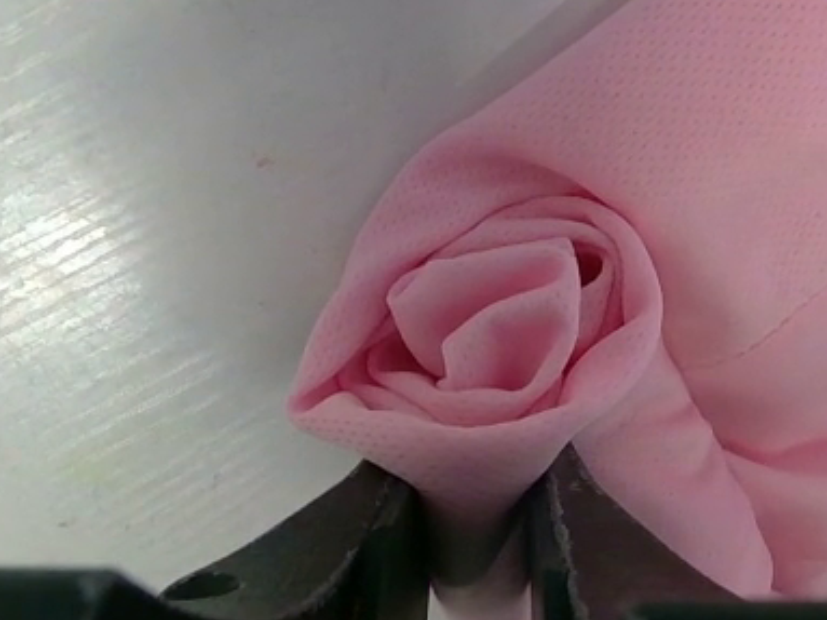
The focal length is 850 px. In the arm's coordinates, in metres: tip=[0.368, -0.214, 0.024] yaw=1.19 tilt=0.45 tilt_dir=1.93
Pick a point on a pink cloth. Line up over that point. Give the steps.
Pink cloth: pixel (808, 245)
Spot straight below the gripper: (463, 384)
Gap right in the picture ≈ 0.060 m
Gap up in the picture ≈ 0.028 m
Picture right, in the arm's axes = (cos(yaw), sin(yaw)) = (cos(1.19), sin(1.19)) = (0.372, 0.928)
Picture up, in the arm's axes = (-sin(yaw), cos(yaw)) = (-0.928, 0.372)
Move = gap right × picture right + gap up × picture up = 0.060 × (0.372, 0.928) + 0.028 × (-0.928, 0.372) = (-0.004, 0.066) m
New position = tip + move = (0.368, -0.214) + (-0.004, 0.066) = (0.364, -0.148) m
Length of the move = √((-0.004)² + 0.066²) = 0.066 m
Lined up to begin with (within 0.02 m)? 0.066 ≥ 0.02, so no
